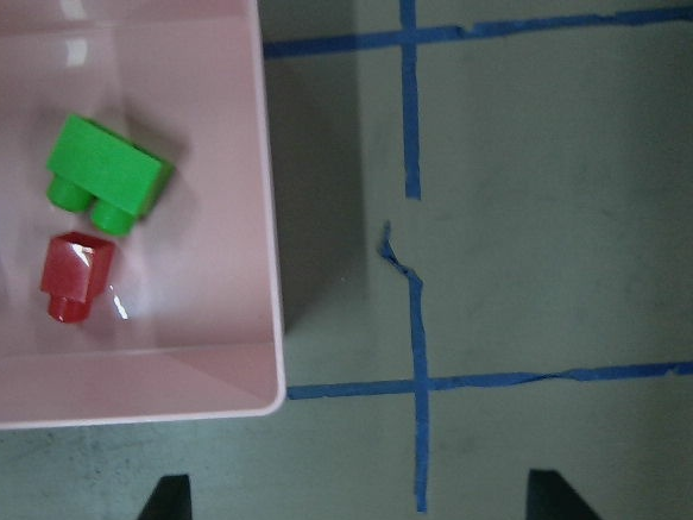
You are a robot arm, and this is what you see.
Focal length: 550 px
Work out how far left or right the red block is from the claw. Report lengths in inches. left by 6.5 inches
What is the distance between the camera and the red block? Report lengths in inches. around 13.9 inches
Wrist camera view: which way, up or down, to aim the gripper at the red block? up
